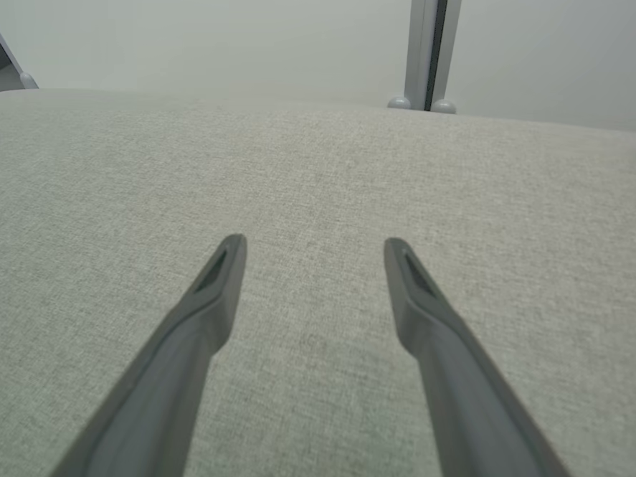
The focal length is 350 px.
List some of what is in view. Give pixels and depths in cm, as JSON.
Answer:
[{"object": "grey post", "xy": [428, 38], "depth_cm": 49.7}]

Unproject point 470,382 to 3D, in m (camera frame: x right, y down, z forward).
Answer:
(0.028, 0.027, 0.065)

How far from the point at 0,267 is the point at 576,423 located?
0.287 metres

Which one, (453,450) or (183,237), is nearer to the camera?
(453,450)

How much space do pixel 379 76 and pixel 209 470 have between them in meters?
0.568

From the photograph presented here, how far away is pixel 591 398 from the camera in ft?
0.408

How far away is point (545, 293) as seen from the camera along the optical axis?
0.155 meters

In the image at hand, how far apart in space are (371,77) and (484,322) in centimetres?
50.8

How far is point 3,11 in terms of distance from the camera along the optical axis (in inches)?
29.39

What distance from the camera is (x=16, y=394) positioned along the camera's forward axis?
14.4cm

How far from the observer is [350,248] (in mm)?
183

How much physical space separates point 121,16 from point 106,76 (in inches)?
6.81

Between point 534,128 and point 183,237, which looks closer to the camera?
point 183,237

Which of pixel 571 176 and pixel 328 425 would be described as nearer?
pixel 328 425

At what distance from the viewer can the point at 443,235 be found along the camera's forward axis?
184mm

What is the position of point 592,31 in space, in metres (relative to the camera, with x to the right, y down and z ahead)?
(0.346, -0.260, 0.415)

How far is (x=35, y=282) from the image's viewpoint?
0.605ft

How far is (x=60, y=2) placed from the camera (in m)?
0.675
